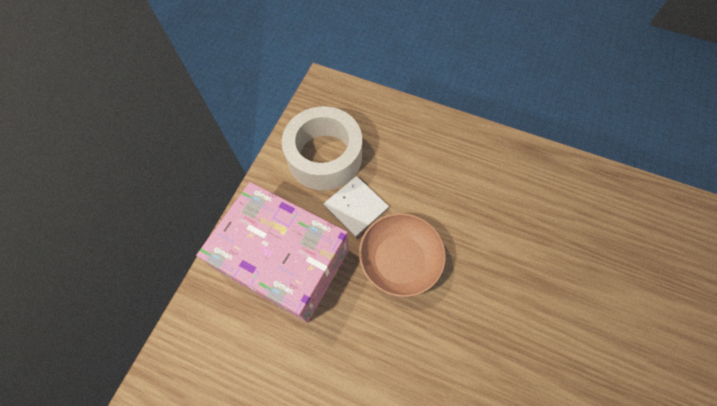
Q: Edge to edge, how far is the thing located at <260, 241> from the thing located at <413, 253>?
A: around 0.6 inches
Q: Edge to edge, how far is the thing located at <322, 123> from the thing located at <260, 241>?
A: around 2.1 inches
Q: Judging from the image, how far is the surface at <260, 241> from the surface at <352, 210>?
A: around 5.6 inches
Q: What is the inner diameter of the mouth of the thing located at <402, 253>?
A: around 4.1 inches
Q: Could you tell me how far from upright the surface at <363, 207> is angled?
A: around 90°
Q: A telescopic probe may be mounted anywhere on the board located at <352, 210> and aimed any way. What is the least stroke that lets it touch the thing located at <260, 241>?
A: around 0.7 inches
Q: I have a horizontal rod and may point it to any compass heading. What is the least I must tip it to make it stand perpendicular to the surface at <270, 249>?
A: around 90°
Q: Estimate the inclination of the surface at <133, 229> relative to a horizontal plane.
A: around 90°
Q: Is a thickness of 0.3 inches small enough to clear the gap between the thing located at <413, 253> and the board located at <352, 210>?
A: yep
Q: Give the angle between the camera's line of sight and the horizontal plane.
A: around 66°
